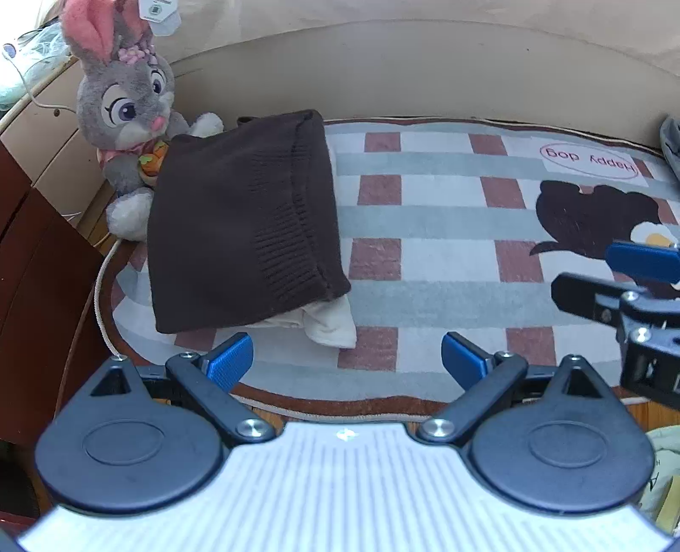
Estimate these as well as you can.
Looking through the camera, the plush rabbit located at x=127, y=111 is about 38.6 centimetres away.
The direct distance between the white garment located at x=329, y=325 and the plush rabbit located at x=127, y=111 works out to 47.3 centimetres.
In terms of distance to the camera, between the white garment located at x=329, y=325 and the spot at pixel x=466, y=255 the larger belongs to the spot at pixel x=466, y=255.
